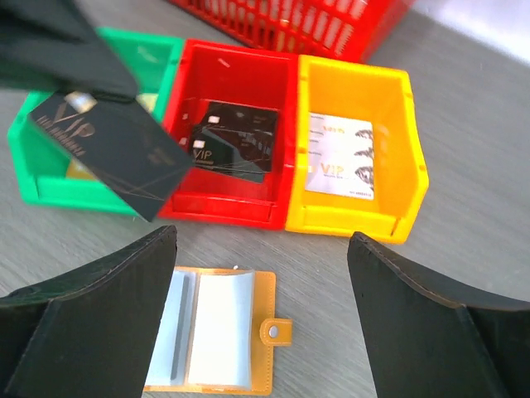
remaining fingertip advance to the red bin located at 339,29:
26cm
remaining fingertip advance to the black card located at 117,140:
6cm
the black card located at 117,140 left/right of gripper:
left
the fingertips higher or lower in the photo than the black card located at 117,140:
lower
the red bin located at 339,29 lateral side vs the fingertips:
right
